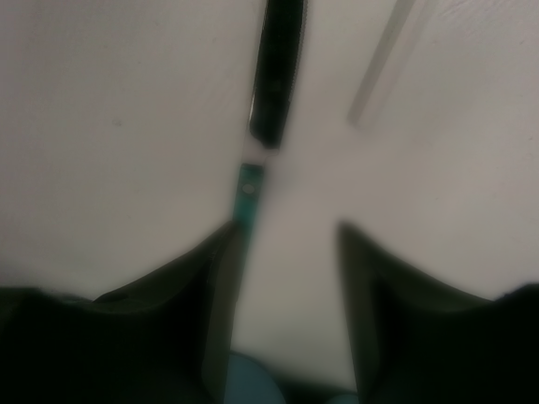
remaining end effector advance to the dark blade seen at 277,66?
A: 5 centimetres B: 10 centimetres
A: 5 centimetres
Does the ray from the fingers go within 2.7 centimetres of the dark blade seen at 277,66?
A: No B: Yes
A: No
